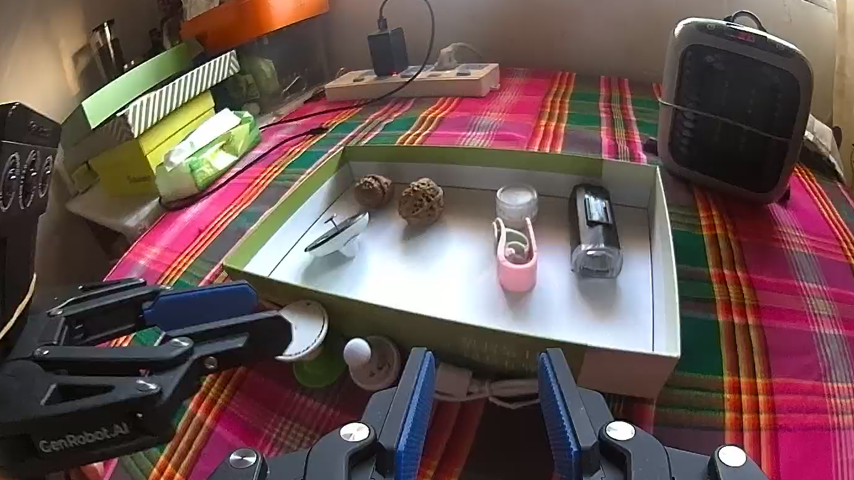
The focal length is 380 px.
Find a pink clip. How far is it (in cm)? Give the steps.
Pixel: (514, 247)
Opposite edges: (496, 256), (537, 252)
Size in pixels = sqrt((537 - 496)**2 + (256 - 252)**2) = 41 px
Actual size ~ 2.2 cm
Depth = focal length * actual size / size in pixels = 380 * 2.2 / 41 = 20.4 cm
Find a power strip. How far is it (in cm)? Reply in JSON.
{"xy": [477, 79], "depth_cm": 42.2}
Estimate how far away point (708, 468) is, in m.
0.065
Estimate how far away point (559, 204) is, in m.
0.255
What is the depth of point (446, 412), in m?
0.159
